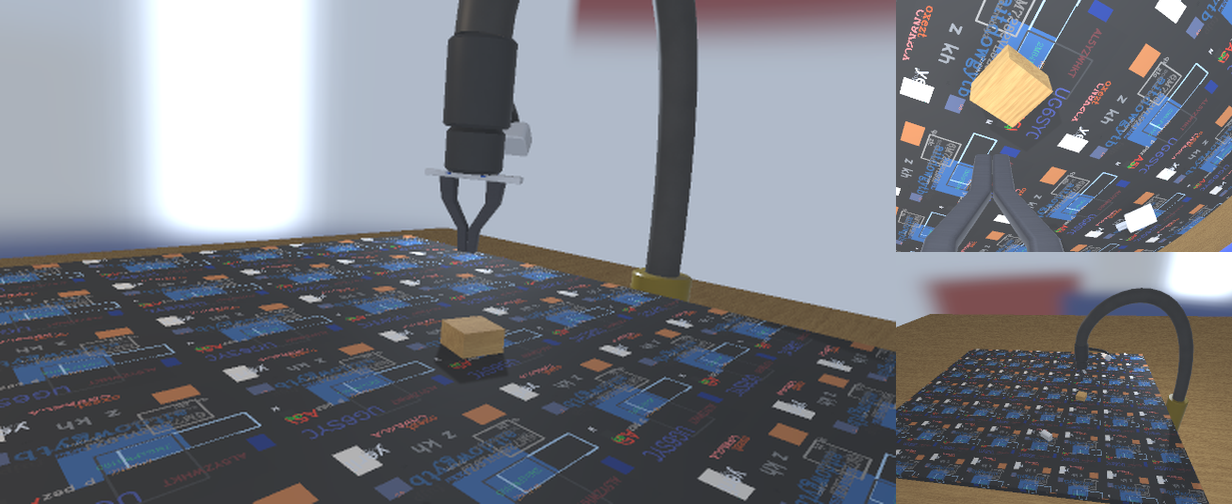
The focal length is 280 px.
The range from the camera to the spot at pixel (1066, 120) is 26.6 centimeters.
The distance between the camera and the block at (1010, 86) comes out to 20.1 centimeters.
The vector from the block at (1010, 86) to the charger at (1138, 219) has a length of 30.1 centimeters.
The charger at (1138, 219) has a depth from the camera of 39.7 centimeters.
